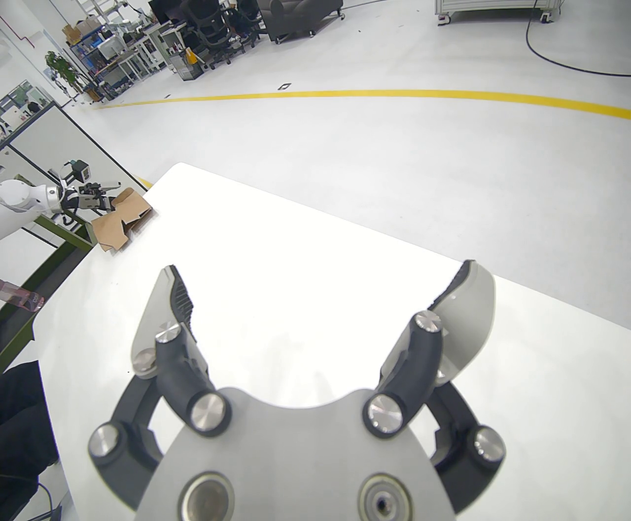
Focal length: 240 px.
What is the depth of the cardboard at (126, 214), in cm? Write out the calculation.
Real size ≈ 15.1 cm
Opposite edges: (99, 242), (142, 198)
Size in the image = sqrt((142 - 99)^2 + (242 - 198)^2) = 62 px
Depth = focal length * real size / size in the image = 240 * 15.1 / 62 = 58.5 cm
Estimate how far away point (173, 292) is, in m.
0.099
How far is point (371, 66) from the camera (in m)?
2.017
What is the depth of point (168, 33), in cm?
232.4
